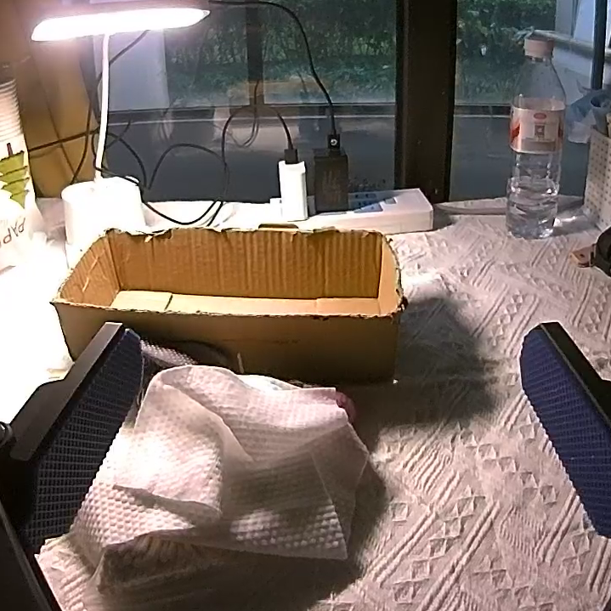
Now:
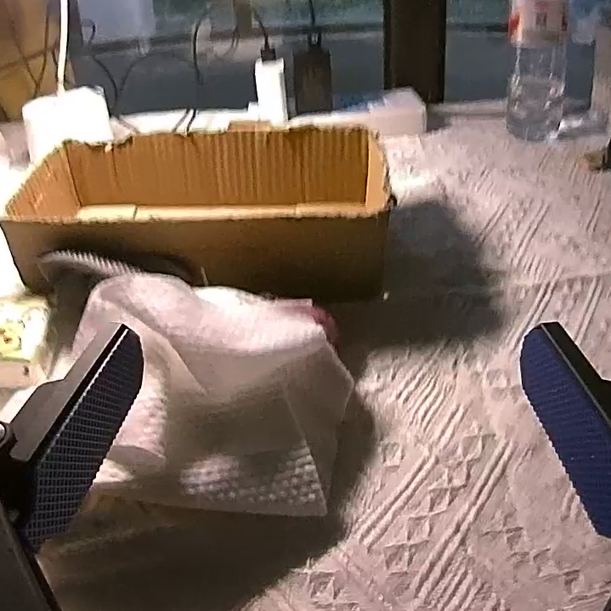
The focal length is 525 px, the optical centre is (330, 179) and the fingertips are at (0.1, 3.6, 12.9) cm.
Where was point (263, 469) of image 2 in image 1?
[297, 521]
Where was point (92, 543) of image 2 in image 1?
[153, 579]
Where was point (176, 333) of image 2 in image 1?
[229, 413]
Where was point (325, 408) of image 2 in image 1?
[346, 474]
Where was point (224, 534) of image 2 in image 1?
[264, 572]
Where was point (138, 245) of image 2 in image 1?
[182, 333]
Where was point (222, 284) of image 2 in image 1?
[258, 372]
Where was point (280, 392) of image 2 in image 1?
[310, 460]
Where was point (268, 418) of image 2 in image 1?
[301, 482]
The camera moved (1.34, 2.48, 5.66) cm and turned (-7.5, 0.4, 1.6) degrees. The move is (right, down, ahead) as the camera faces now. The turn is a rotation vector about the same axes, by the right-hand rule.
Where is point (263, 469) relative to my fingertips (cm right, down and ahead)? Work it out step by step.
In image 1: (297, 521)
Lens distortion: too large to triangulate
Estimated depth ~ 19.2 cm
Right of the camera ~ -2.8 cm
Down from the camera ~ 12.0 cm
Offset = (right, down, depth) - fingertips = (-2.8, 12.0, 19.2) - (0.1, 3.6, 12.9) = (-2.9, 8.4, 6.3) cm
Would the fingertips close on that exact spot? no
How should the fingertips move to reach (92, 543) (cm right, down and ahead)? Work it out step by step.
In image 1: (153, 579)
Lens distortion: too large to triangulate
Estimated depth ~ 15.9 cm
Right of the camera ~ -9.7 cm
Down from the camera ~ 14.8 cm
Offset = (right, down, depth) - fingertips = (-9.7, 14.8, 15.9) - (0.1, 3.6, 12.9) = (-9.8, 11.2, 3.0) cm
Would the fingertips close on that exact spot? no
